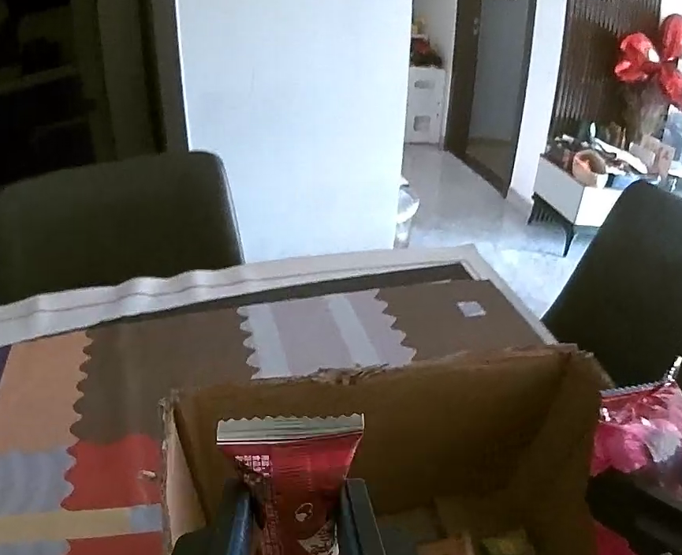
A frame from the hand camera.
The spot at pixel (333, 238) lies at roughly 1.509 meters from the camera.
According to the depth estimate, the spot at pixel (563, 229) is 2.557 meters from the camera.
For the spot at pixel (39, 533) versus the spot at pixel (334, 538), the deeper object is the spot at pixel (39, 533).
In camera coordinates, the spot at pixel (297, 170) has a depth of 1.360 meters.
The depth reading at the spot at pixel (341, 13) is 1.148 meters.
